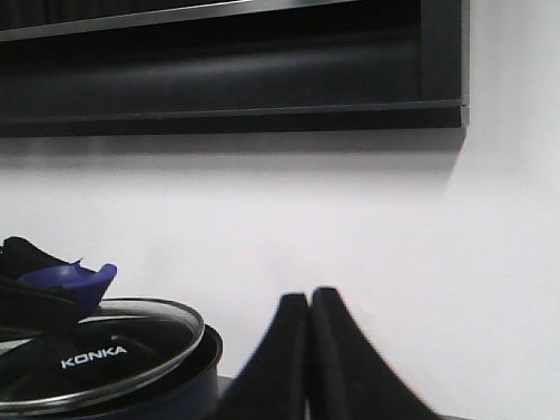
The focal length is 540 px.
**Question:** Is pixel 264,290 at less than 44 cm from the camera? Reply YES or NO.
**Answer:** NO

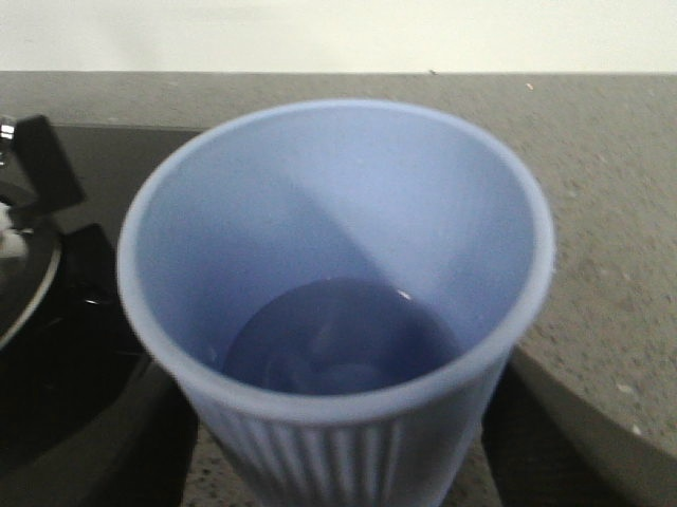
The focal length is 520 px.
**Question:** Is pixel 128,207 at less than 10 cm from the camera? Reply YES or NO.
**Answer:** NO

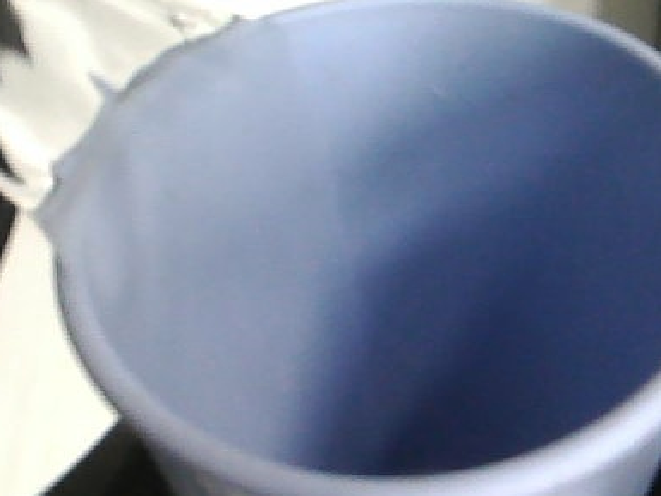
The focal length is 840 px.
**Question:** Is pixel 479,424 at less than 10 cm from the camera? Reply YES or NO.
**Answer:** NO

